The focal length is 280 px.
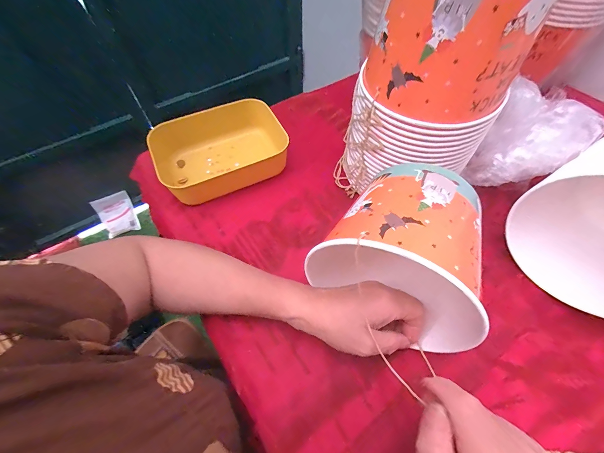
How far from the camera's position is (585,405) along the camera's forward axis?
28.6 cm

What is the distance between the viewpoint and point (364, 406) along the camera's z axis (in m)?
0.285

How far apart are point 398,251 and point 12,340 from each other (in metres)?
0.256

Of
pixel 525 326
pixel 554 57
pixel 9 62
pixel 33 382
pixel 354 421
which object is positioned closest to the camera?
pixel 33 382

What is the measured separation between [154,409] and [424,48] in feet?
1.205

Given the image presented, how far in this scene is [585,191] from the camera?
27.6 centimetres

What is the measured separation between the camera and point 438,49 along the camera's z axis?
237mm

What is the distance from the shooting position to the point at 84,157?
418 millimetres

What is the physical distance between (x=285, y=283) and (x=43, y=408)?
19.8cm

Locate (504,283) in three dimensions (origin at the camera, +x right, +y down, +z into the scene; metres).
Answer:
(0.252, 0.071, 0.347)

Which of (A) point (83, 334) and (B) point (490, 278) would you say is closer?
(A) point (83, 334)

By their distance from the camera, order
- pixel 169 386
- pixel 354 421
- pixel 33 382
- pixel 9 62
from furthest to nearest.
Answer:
pixel 354 421 > pixel 169 386 > pixel 9 62 > pixel 33 382

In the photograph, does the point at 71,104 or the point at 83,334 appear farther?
the point at 71,104

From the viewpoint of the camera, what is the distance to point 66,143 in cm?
37.2

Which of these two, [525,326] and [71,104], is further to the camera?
[525,326]

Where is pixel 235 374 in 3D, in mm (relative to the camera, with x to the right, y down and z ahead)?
(-72, 162, 304)

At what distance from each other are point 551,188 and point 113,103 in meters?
0.492

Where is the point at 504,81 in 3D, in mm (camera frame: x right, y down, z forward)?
(190, -136, 262)

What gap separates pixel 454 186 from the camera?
0.269m

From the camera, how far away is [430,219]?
9.14 inches

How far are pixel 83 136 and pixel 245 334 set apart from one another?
0.333 meters

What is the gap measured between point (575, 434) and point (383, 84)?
0.395 meters

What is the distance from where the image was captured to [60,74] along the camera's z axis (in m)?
0.226
